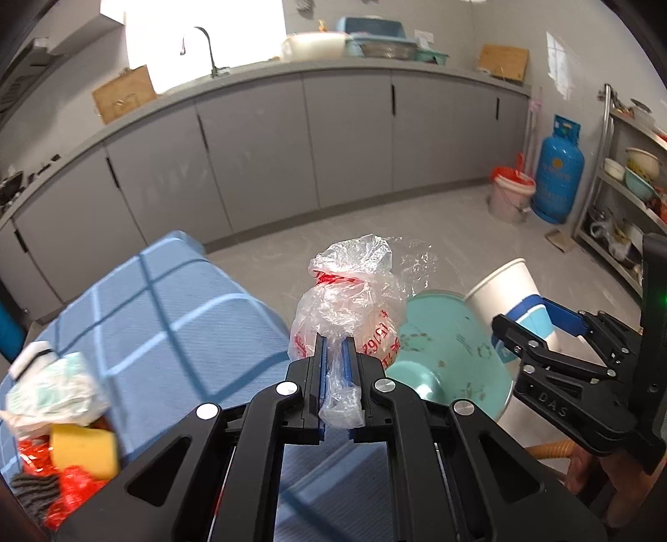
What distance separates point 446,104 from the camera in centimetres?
101.5

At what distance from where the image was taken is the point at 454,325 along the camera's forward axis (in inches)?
14.62

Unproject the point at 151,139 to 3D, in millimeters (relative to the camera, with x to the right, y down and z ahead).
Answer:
(-695, -519, 717)

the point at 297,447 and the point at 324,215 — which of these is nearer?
the point at 297,447

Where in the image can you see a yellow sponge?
[83,452]

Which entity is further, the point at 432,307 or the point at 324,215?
the point at 324,215

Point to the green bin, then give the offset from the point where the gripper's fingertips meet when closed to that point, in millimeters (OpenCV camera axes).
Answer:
[454,346], offset (212, 88, 262)

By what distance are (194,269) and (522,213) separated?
1.455 metres

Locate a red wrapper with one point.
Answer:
(71, 488)

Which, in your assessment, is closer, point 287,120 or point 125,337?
point 125,337

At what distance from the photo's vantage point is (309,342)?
0.119 m

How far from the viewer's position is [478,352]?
1.140ft

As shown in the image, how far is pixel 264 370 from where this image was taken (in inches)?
7.74

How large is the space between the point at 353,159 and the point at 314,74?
0.435 meters

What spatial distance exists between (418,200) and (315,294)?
1392mm

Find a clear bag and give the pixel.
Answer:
[350, 308]

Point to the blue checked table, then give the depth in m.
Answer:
(175, 317), 0.246 m

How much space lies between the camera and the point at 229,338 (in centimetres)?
22.3

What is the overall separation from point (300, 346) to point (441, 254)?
3.388ft

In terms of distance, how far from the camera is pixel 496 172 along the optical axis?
1082 millimetres

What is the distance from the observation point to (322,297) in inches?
5.06

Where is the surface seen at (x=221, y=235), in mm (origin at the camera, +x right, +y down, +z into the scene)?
(-507, -178, 1117)
